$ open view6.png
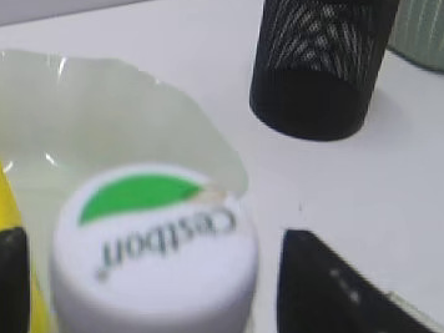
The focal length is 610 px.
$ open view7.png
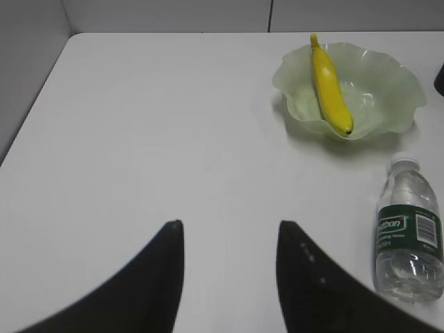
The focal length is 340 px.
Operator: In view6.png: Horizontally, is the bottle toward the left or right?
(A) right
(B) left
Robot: B
